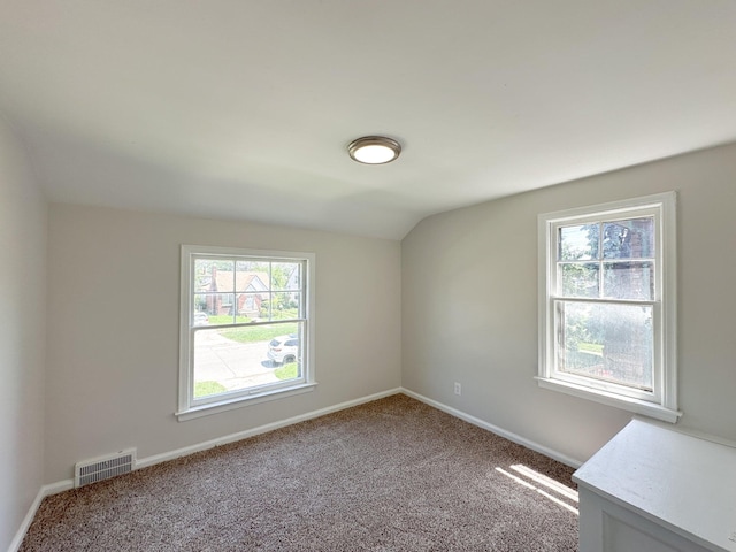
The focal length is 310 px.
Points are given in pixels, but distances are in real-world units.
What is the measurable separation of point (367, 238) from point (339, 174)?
149cm

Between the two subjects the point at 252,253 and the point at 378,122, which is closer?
the point at 378,122

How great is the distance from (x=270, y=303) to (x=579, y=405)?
281 cm

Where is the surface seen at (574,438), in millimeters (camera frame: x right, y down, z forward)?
(1598, 1260, 2438)

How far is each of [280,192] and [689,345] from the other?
3.02 metres

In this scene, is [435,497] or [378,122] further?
[435,497]

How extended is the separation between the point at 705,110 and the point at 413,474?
2.71 meters

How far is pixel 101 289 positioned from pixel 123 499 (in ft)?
4.73

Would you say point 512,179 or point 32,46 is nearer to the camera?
point 32,46

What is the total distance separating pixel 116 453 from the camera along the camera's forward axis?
92.4 inches

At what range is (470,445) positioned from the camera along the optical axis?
276 centimetres

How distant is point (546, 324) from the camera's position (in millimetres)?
2635

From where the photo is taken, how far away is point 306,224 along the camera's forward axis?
3236 millimetres

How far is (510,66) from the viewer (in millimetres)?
1153

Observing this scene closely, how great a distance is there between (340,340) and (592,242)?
8.38 ft

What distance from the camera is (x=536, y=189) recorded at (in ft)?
8.72

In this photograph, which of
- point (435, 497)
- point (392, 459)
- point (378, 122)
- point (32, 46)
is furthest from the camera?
point (392, 459)

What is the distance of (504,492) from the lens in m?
2.15

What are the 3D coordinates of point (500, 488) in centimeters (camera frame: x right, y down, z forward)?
(93, 148, 220)

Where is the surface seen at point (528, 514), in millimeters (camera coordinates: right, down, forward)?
(993, 1478, 1949)

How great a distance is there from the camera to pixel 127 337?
242cm

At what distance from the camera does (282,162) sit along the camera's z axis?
6.90 ft

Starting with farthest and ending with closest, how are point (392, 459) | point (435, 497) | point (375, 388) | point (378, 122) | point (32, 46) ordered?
point (375, 388) → point (392, 459) → point (435, 497) → point (378, 122) → point (32, 46)
